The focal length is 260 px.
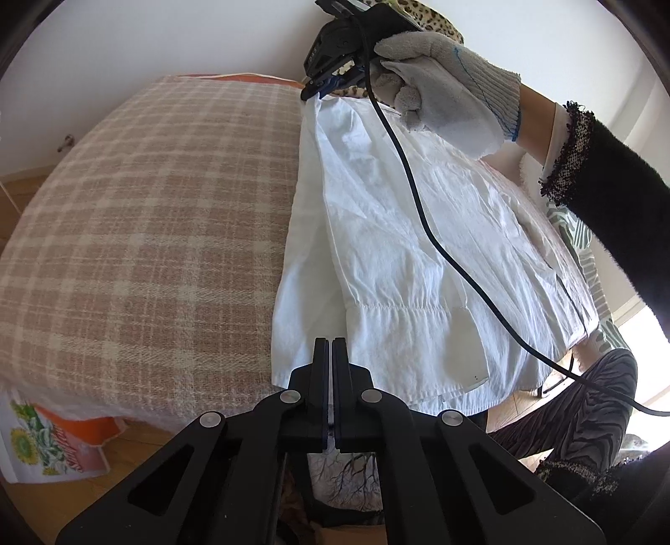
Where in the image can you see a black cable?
(417, 201)

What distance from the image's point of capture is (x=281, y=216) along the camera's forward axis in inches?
7.30

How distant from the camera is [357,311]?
140 millimetres

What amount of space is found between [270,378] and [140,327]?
7.7cm

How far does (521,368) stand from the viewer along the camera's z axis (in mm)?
185

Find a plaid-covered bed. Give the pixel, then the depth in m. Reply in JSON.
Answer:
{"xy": [147, 231], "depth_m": 0.140}

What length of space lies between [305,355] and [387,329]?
1.96 inches

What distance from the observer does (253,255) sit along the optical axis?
0.520 feet

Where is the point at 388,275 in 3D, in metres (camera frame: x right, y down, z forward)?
(0.037, -0.001, 0.161)

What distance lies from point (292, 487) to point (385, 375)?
1.168 ft

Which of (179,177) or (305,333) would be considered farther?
(179,177)

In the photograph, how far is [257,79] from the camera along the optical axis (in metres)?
0.41

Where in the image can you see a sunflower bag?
(42, 440)

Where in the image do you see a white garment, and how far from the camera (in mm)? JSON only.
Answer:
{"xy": [398, 252], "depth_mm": 176}

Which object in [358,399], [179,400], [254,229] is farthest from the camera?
[254,229]

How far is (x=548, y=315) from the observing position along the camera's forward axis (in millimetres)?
249

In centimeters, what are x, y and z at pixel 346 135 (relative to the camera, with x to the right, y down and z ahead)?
(1.8, -16.1, 25.8)

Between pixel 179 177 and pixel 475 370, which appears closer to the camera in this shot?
pixel 475 370

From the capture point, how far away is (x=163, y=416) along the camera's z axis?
9.3 cm

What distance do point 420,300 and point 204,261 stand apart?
140 millimetres

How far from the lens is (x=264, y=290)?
0.483 ft
